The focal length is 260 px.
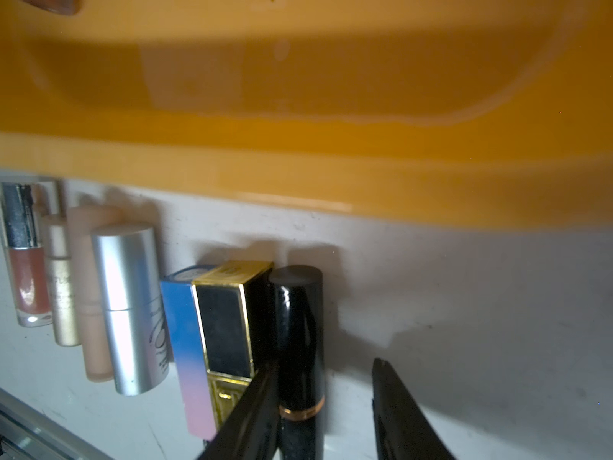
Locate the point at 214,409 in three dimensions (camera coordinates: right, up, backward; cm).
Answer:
(-3.7, -6.9, -10.8)

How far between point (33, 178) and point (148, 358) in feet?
0.35

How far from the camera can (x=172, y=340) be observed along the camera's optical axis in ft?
0.36

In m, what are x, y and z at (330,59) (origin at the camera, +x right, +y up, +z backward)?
(0.008, 0.052, -0.083)

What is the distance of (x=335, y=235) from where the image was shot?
0.10m

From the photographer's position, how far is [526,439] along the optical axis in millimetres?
88

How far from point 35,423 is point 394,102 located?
33.3 cm

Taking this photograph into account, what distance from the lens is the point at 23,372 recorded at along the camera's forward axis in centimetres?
20.7

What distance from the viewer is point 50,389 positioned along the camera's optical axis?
0.20 m

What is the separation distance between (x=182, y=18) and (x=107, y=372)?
0.15 meters

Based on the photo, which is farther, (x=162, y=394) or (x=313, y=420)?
(x=162, y=394)

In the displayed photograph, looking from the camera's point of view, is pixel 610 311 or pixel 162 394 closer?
pixel 610 311

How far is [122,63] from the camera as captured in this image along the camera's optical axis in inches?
4.38

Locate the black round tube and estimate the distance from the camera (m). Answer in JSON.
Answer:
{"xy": [301, 318], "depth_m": 0.090}

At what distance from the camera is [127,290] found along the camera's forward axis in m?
0.12

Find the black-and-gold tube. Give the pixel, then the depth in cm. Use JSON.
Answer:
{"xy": [225, 326], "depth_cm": 9.7}

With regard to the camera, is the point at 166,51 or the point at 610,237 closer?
the point at 610,237

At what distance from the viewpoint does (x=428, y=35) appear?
7.3 cm

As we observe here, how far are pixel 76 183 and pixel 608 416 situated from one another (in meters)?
0.24
